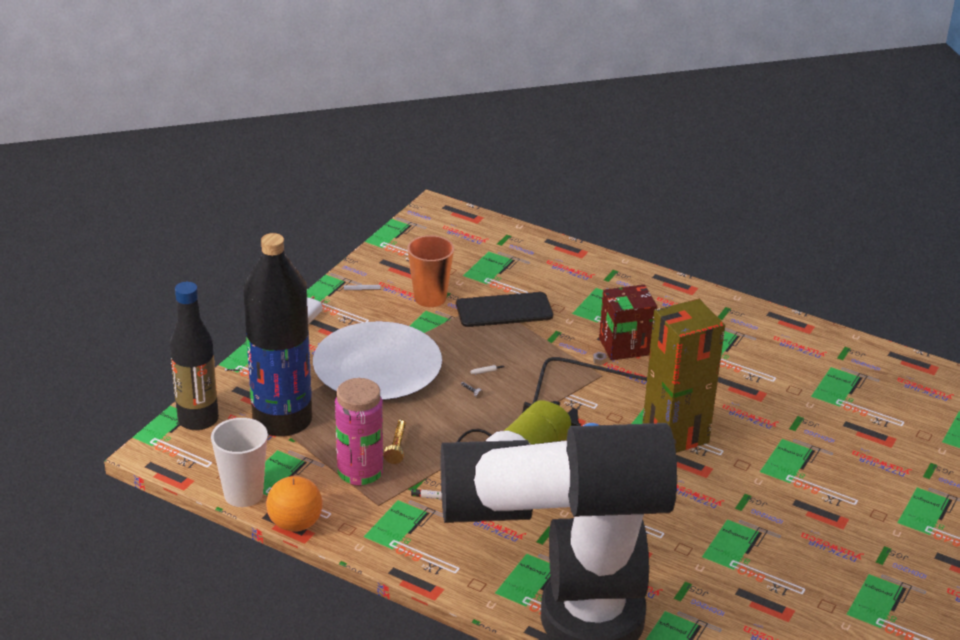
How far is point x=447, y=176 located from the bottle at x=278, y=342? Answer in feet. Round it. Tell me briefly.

Approximately 8 ft.

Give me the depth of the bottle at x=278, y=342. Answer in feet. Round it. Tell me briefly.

Somewhere near 8 ft.

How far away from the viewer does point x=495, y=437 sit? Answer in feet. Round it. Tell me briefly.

Depth: 7 ft.

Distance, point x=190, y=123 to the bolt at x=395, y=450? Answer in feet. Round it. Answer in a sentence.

That's roughly 9 ft.

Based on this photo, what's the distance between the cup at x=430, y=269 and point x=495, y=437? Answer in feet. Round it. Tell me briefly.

Around 2 ft.

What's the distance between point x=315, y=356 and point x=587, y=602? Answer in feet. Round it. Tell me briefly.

Estimated: 2 ft.

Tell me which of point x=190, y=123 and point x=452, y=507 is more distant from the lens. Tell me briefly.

Probably point x=190, y=123.

